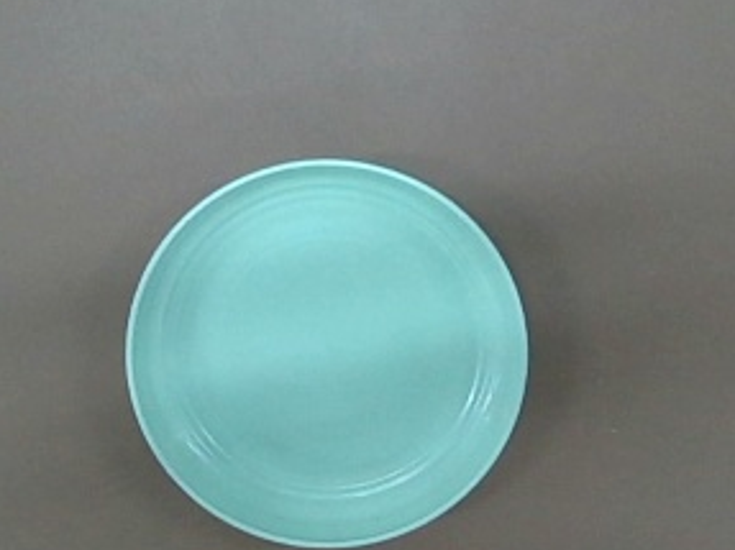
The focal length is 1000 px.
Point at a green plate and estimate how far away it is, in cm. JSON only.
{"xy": [331, 331], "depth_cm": 50.9}
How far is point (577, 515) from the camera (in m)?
0.530
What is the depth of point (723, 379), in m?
0.519
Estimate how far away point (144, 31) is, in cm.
49.1
